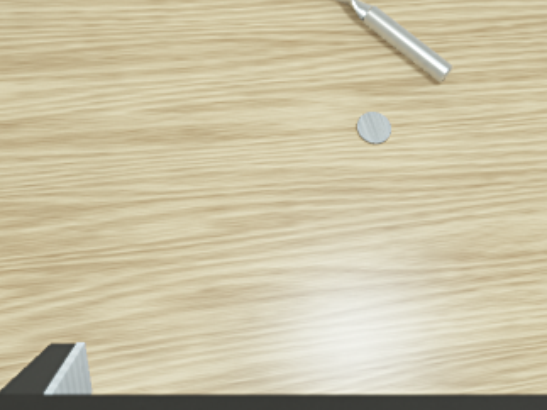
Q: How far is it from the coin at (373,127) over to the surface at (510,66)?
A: 0.097 meters
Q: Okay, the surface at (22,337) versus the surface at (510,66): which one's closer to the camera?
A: the surface at (22,337)
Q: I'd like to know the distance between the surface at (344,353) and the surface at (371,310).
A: 0.026 meters
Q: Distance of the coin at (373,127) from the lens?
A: 0.408 meters
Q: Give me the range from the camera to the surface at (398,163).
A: 0.404 meters
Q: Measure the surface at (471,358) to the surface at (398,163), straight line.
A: 0.110 meters
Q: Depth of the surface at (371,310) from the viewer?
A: 0.372 meters
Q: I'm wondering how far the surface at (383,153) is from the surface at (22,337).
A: 0.202 meters
